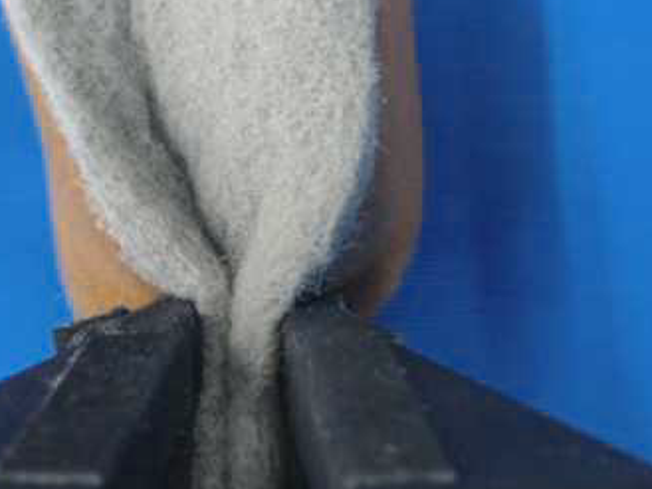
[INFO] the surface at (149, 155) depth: 0.16 meters
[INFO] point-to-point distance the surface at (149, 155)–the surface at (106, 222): 0.01 meters
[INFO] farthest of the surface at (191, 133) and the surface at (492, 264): the surface at (492, 264)
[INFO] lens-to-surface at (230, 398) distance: 0.15 meters
